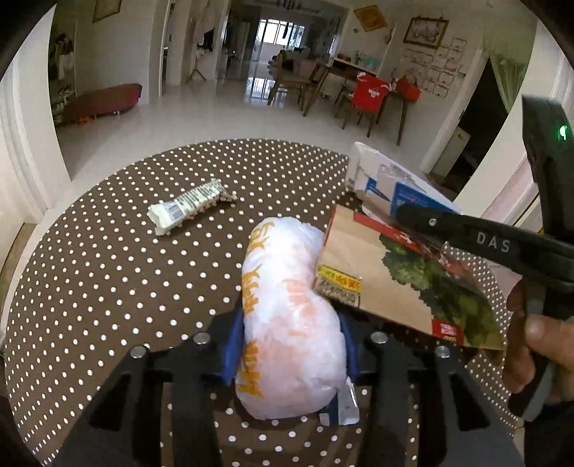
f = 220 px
Where in the image can you see the white snack bar wrapper?
<190, 207>
Find a white crumpled plastic bag and give the pixel.
<287, 316>
